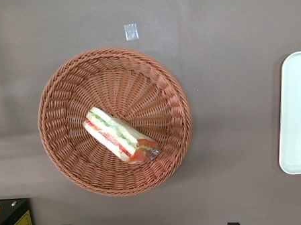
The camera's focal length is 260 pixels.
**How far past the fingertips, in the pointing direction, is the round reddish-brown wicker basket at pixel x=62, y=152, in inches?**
14.4 inches

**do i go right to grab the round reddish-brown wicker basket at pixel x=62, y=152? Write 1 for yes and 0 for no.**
0

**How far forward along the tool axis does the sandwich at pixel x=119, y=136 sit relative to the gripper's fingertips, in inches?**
11.9 inches

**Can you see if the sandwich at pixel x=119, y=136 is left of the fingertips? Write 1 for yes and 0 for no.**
1

